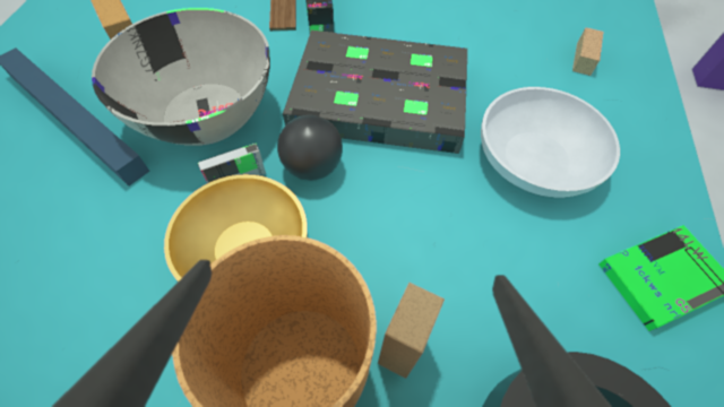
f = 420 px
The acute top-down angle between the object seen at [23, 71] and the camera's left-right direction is 40°.
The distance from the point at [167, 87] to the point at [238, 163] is 14 centimeters.
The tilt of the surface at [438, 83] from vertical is 90°.
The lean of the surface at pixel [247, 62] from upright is 31°.
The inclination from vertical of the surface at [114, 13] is 90°.
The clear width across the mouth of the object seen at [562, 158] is 11 centimeters.
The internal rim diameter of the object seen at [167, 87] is 14 centimeters.
